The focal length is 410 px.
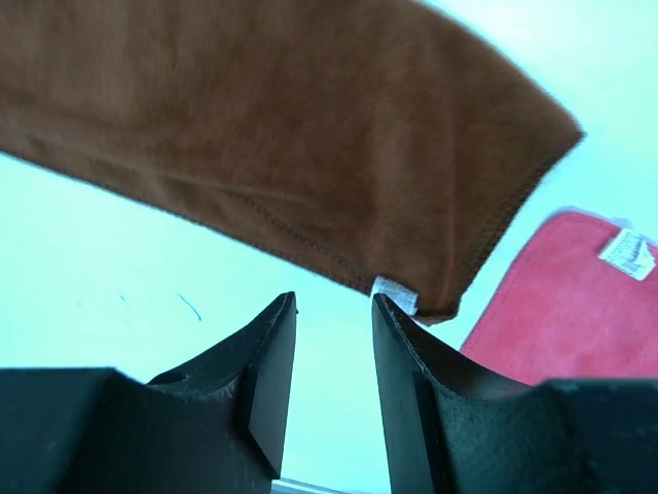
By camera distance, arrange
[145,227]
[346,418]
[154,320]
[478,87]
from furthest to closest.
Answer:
[346,418] > [154,320] > [145,227] > [478,87]

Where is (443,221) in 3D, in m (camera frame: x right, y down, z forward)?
(0.055, -0.016, 0.208)

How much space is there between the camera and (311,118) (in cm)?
20.4

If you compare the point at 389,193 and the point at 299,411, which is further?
the point at 299,411

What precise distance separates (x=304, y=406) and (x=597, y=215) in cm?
22.0

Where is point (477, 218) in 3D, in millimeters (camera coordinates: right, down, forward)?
(75, -19, 215)

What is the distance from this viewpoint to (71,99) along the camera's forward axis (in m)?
0.21

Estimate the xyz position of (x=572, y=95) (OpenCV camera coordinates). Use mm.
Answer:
(115, -78, 196)

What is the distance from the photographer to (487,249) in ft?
0.72

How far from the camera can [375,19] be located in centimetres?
18.2

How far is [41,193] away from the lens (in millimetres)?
237

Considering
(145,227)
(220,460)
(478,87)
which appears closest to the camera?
(220,460)

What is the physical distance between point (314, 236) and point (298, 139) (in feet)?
0.18

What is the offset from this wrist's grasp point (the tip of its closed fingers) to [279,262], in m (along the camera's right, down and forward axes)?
(-0.033, -0.012, 0.094)

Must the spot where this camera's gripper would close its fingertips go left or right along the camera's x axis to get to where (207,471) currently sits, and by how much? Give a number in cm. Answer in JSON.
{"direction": "left", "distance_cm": 1.8}

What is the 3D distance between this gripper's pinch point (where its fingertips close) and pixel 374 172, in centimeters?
8.7

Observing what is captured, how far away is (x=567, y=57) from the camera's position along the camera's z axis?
0.19 meters

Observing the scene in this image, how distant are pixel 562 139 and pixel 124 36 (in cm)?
21.9

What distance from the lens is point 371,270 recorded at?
0.23m

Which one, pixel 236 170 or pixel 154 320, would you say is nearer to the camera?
pixel 236 170

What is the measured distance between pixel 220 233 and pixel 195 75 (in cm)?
8.6

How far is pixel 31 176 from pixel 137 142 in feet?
0.24

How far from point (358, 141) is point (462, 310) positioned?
4.72 inches

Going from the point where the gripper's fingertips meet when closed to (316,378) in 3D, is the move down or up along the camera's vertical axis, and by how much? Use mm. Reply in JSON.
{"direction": "down", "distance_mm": 67}

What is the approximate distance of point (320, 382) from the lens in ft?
0.91

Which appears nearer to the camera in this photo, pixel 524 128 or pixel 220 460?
pixel 220 460

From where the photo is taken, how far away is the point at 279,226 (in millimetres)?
232
